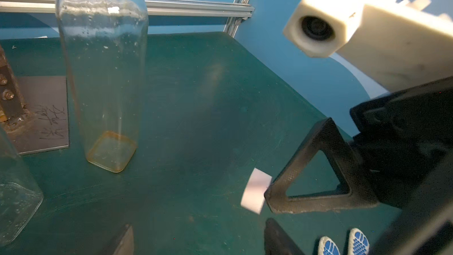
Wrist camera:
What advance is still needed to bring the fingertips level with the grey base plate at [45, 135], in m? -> 0.151 metres.
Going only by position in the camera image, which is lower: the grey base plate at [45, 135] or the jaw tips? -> The jaw tips.
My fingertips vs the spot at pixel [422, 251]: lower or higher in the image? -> Higher.
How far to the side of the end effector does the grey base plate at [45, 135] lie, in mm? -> Left: 200 millimetres.
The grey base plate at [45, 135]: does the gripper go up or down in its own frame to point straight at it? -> Down.
